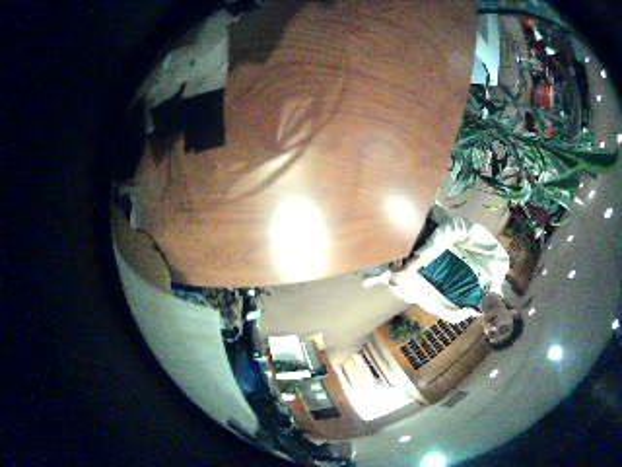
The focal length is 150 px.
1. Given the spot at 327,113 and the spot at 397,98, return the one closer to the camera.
spot at 327,113
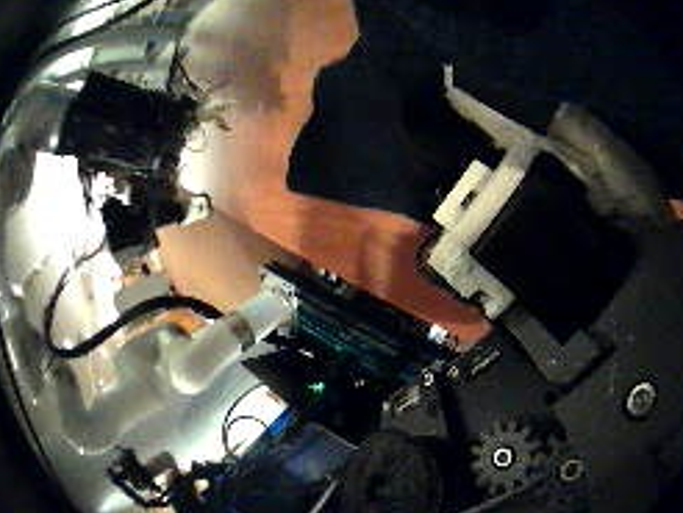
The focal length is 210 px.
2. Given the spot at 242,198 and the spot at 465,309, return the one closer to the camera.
spot at 465,309
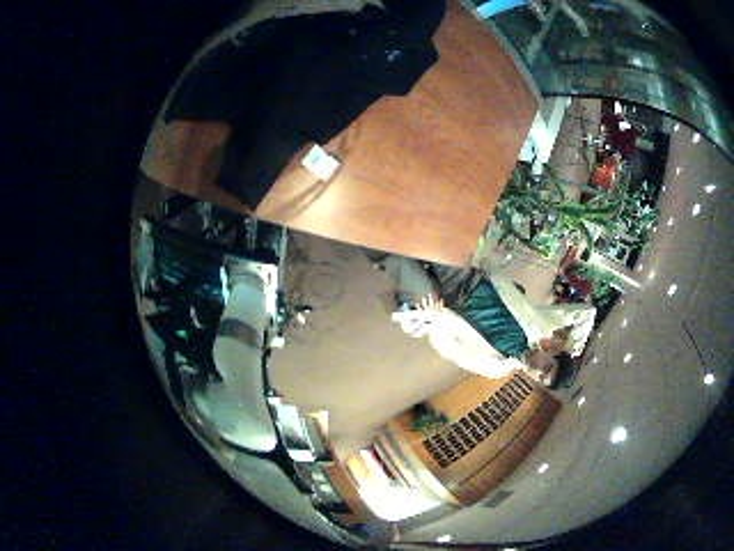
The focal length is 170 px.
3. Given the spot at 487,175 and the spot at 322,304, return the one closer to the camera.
spot at 487,175
